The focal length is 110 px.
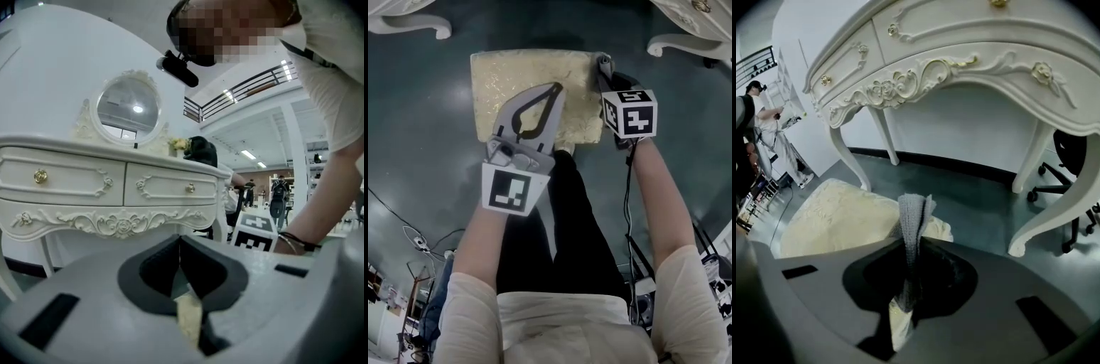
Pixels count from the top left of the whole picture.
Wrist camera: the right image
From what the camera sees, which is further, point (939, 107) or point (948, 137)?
point (948, 137)

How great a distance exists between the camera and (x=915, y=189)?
757 mm

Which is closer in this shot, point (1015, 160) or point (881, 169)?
point (1015, 160)

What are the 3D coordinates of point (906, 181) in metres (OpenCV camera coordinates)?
(-0.091, -0.003, 0.827)

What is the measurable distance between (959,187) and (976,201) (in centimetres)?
14.6

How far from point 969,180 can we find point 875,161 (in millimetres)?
957

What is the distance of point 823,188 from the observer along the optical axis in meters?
0.219

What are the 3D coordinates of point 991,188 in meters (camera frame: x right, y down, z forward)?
(0.488, 0.039, 0.633)

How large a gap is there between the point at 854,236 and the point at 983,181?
30.90 inches

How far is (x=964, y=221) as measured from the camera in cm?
54.0

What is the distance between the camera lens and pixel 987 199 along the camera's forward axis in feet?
1.945

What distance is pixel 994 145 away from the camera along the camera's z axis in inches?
20.56

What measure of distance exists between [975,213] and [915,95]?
0.608m

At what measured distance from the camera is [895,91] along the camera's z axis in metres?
0.174

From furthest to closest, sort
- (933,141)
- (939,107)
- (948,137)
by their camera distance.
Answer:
(933,141), (948,137), (939,107)

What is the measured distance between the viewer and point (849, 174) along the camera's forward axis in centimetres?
107.4

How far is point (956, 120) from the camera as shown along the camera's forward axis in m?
0.542

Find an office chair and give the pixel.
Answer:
(1063, 156)

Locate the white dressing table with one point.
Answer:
(989,49)
